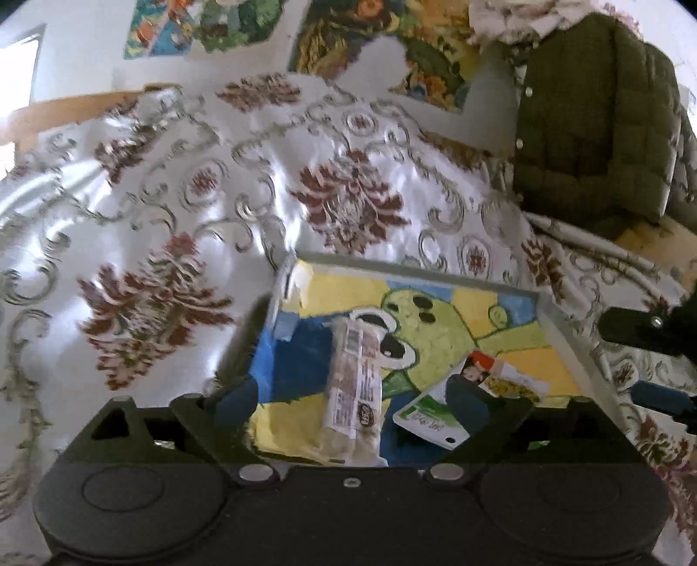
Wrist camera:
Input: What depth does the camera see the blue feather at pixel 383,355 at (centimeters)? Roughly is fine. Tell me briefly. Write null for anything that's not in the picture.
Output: null
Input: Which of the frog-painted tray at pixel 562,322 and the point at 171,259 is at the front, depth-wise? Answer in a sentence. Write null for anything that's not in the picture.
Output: In the comparison between the frog-painted tray at pixel 562,322 and the point at 171,259, the closer to the camera is the point at 171,259.
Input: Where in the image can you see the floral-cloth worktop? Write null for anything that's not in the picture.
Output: 174,217
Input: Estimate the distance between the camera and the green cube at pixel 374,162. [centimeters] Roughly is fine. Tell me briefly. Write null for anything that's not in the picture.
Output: null
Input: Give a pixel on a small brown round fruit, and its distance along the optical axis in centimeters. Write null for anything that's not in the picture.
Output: null
